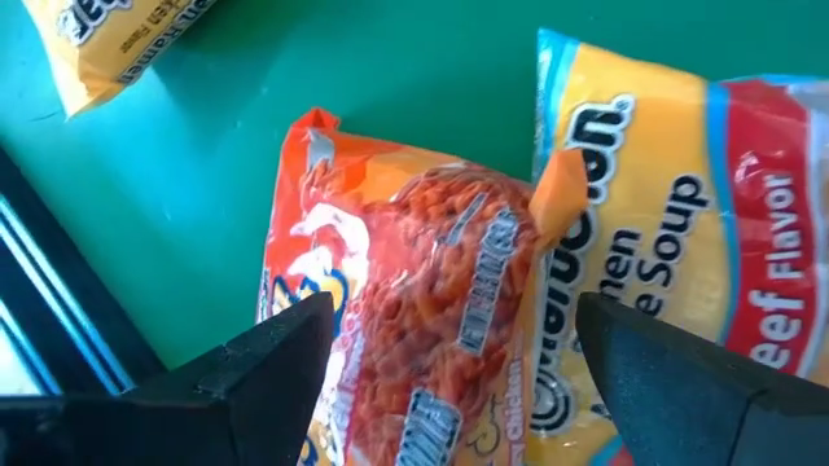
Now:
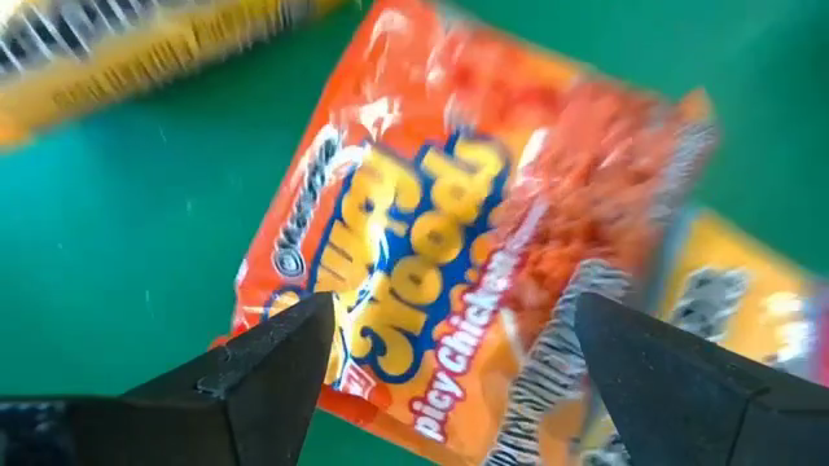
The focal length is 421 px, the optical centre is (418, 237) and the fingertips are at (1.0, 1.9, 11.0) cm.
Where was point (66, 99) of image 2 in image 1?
[130, 47]
